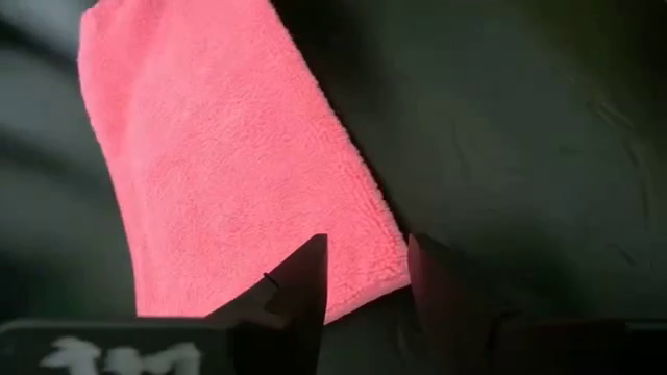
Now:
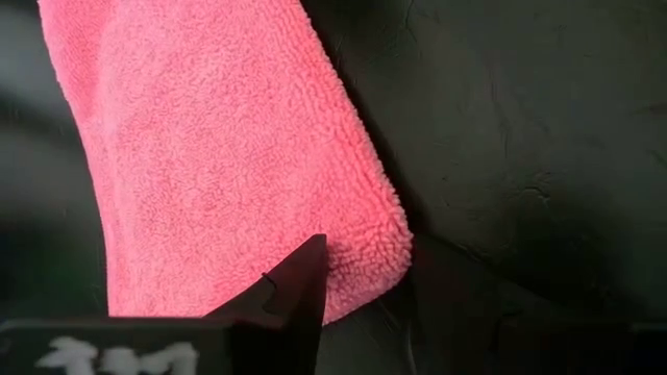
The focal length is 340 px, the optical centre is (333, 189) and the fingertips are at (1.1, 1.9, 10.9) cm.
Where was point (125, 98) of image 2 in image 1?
[155, 140]
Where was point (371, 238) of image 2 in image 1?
[376, 246]
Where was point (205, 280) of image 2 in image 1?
[232, 290]
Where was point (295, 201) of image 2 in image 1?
[311, 221]
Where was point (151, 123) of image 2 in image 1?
[179, 161]
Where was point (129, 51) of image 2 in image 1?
[159, 102]
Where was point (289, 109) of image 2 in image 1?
[304, 150]
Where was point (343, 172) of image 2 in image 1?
[353, 198]
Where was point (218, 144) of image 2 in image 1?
[241, 177]
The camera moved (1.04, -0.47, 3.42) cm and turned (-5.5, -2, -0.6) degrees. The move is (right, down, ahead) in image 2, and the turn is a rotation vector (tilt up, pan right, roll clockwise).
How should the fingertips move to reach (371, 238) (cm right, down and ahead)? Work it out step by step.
Match in image 1: (376, 246)
Lens distortion: small
Without the rotation = (376, 246) rotated by (5.5, 2, 0.6) degrees = (387, 214)
Disparity in y = 214 − 238 = -24 px
Pixels from centre = 214 − 189 = 25 px
Depth = (focal length × move down − pixels from centre × move ahead) / disparity = (340 × (-0.47) − 25 × 3.42) / (-24) = (-159.8 − 85.5) / (-24) = -245.3 / (-24) = 10.2 cm
Right of the camera = (x − centre x) × depth / focal length = (371 − 333) × 10.2 / 340 = 1.1 cm
Down from the camera = (y − centre y) × depth / focal length = (238 − 189) × 10.2 / 340 = 1.5 cm
From the fingertips = (right, down, depth) − fingertips = (1.1, 1.5, 10.2) − (1.1, 1.9, 10.9) = (0.0, -0.4, -0.7) cm
Would closing now pinch that exact spot? yes
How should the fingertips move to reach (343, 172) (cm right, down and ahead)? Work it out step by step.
Match in image 1: (353, 198)
Lens distortion: small
Without the rotation = (353, 198) rotated by (5.5, 2, 0.6) degrees = (365, 166)
Disparity in x = 365 − 343 = 22 px
Pixels from centre = 365 − 333 = 32 px
Depth = (focal length × move right − pixels from centre × move ahead) / disparity = (340 × 1.04 − 32 × 3.42) / 22 = (353.6 − 109.44) / 22 = 244.16 / 22 = 11.1 cm
Right of the camera = (x − centre x) × depth / focal length = (343 − 333) × 11.1 / 340 = 0.3 cm
Down from the camera = (y − centre y) × depth / focal length = (172 − 189) × 11.1 / 340 = -0.6 cm
From the fingertips = (right, down, depth) − fingertips = (0.3, -0.6, 11.1) − (1.1, 1.9, 10.9) = (-0.8, -2.5, 0.2) cm
Would closing now pinch that exact spot? no
